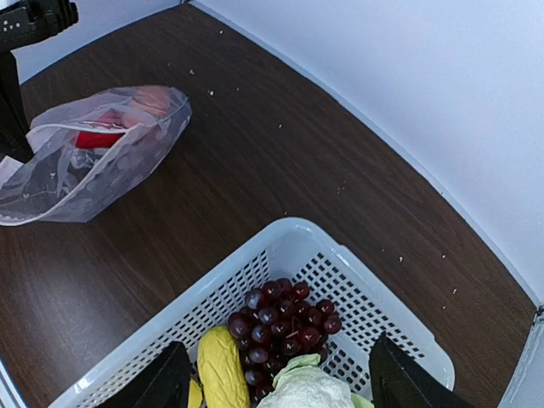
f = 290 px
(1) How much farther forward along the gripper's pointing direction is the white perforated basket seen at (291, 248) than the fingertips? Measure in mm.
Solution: 185
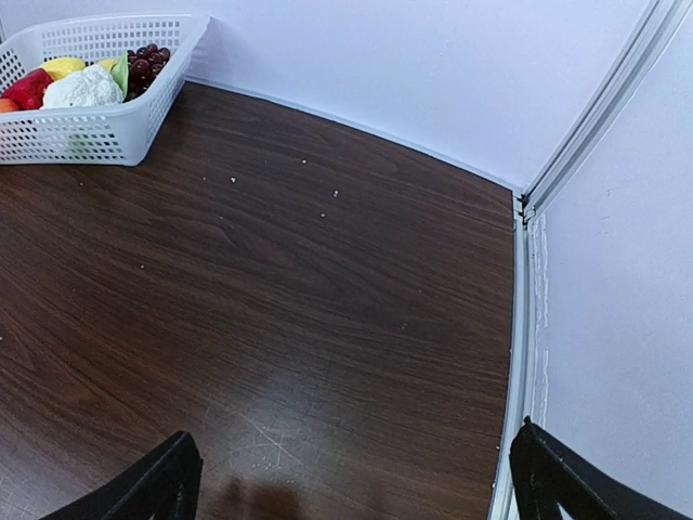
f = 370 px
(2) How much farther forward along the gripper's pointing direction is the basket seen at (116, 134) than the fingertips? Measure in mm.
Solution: 259
